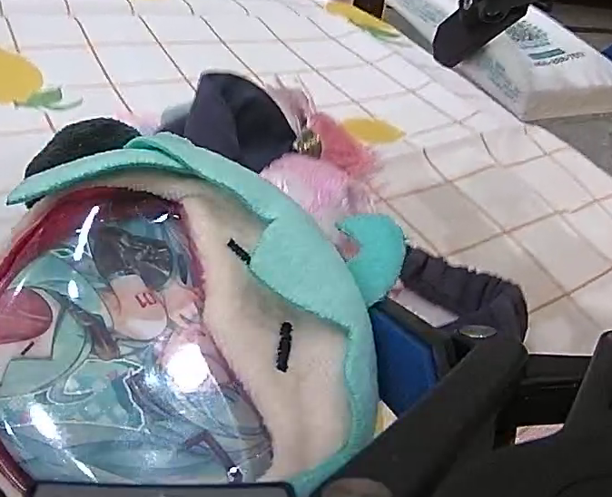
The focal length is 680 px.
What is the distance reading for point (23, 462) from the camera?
105 millimetres

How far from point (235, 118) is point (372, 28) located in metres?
0.322

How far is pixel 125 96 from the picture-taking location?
0.371 meters

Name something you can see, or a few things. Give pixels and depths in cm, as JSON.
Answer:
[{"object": "pink satin pouch", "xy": [325, 167], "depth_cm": 26.8}, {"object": "dark navy cap", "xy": [239, 117], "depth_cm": 27.8}, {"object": "lemon-print tablecloth", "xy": [157, 40], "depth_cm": 42.9}]

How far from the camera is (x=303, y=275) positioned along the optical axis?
12.1 cm

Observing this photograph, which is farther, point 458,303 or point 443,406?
point 458,303

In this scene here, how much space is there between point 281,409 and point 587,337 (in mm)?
230

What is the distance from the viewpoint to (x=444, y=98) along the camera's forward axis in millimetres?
445

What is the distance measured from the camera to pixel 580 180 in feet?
1.351

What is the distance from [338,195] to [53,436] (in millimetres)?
168

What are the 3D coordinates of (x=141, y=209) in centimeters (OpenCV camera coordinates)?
(-3.3, -0.8, 13.4)

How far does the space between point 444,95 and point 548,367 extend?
373mm

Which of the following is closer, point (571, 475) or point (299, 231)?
point (571, 475)

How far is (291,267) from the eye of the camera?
0.121 metres

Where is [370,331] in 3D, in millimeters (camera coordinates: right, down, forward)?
(12, 15, 120)

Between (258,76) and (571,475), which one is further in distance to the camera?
(258,76)

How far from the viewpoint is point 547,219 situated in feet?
1.203

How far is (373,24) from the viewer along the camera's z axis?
1.861ft
